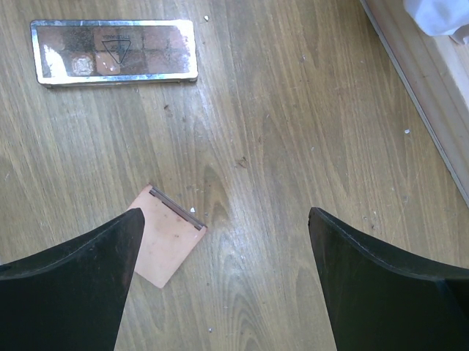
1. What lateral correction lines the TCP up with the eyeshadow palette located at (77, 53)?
That's 125 millimeters left.
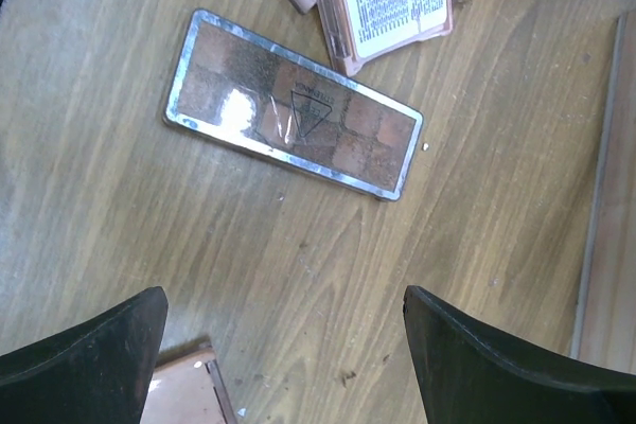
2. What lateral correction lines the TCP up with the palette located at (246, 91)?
That's 18 millimeters left.
